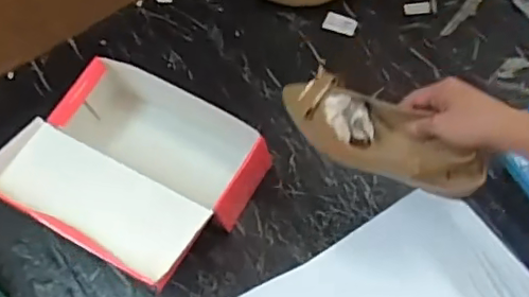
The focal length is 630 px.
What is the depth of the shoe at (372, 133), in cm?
73.3
